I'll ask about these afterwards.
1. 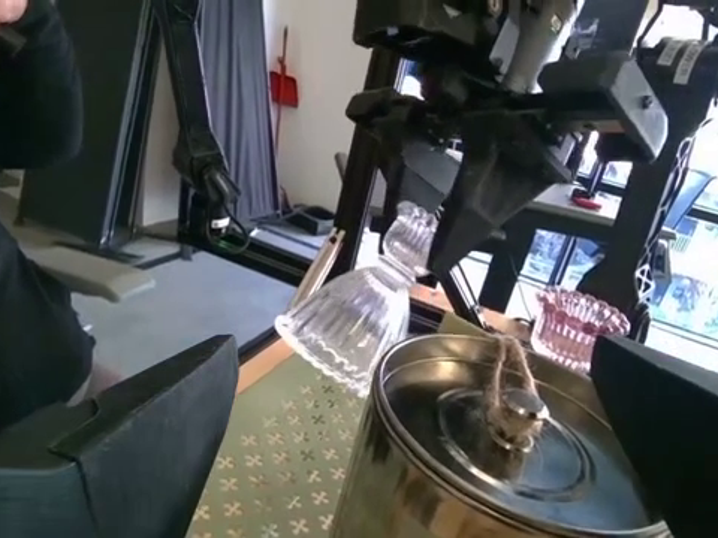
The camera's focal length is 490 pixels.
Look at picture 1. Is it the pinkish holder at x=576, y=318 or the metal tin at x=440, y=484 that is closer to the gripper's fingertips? the metal tin
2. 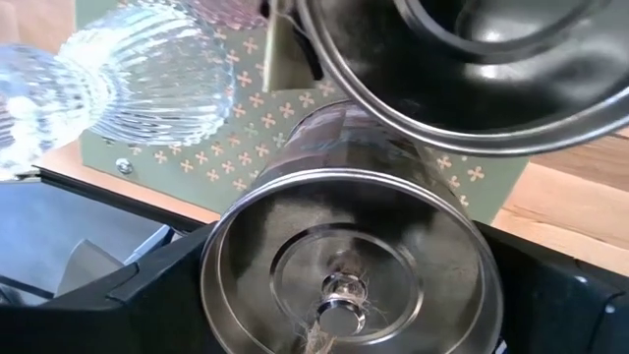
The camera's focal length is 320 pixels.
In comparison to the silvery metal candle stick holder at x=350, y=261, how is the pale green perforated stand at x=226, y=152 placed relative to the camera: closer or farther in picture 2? farther
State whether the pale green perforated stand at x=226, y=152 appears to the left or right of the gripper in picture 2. left
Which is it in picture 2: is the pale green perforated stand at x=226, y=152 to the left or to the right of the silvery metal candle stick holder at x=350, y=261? left
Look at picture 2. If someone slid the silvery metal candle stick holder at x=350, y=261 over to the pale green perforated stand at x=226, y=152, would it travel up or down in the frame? up
